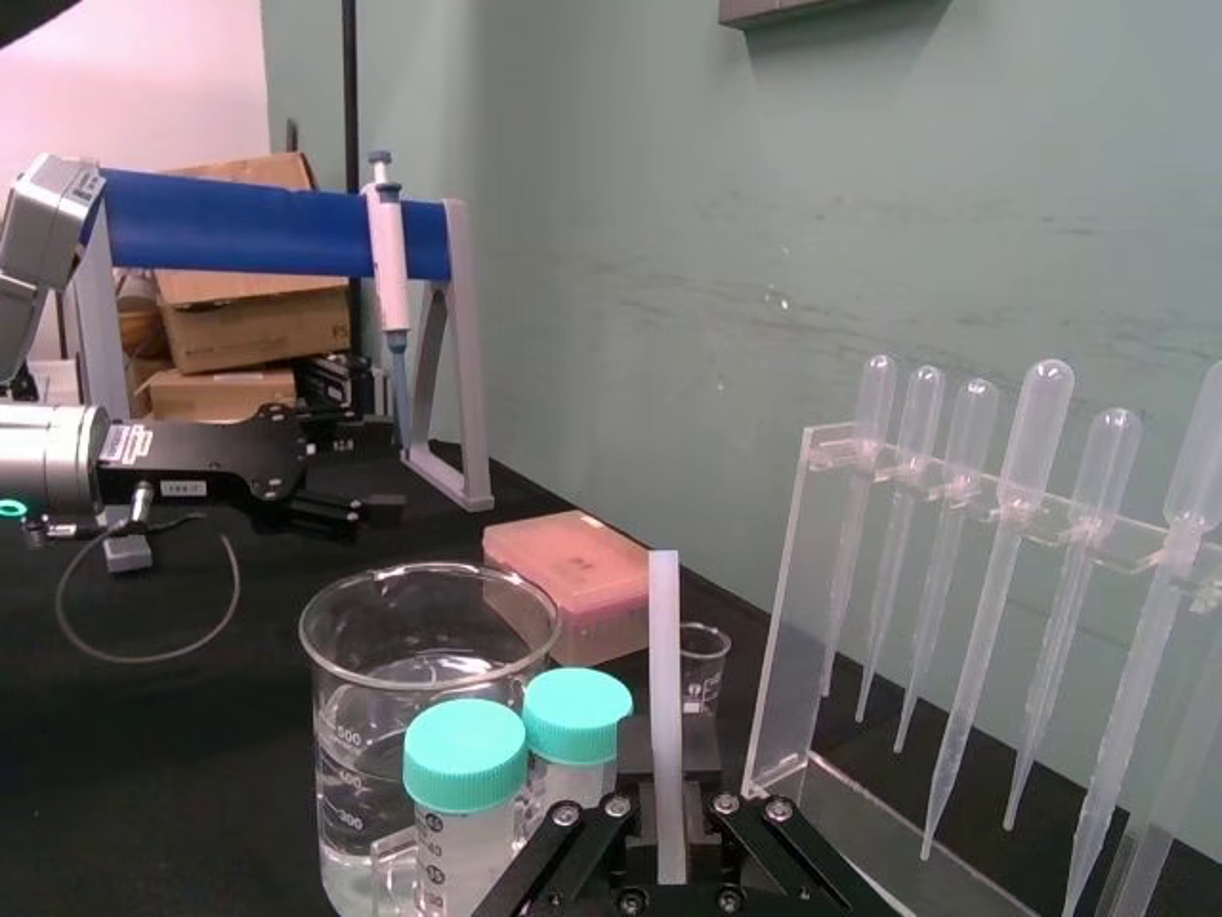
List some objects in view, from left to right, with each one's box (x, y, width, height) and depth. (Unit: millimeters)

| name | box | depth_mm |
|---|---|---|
| brown cardboard box | [145, 369, 151, 53] | 1734 |
| brown cardboard box | [157, 153, 192, 220] | 1763 |
| small glass beaker | [300, 562, 259, 355] | 312 |
| small glass beaker | [680, 623, 51, 91] | 429 |
| clear acrylic rack | [743, 422, 479, 495] | 369 |
| plastic transfer pipette | [819, 353, 76, 342] | 303 |
| plastic transfer pipette | [855, 365, 90, 357] | 288 |
| plastic transfer pipette | [894, 378, 105, 375] | 264 |
| plastic transfer pipette | [922, 359, 153, 501] | 240 |
| plastic transfer pipette | [1002, 409, 140, 420] | 231 |
| plastic transfer pipette | [1062, 363, 160, 552] | 222 |

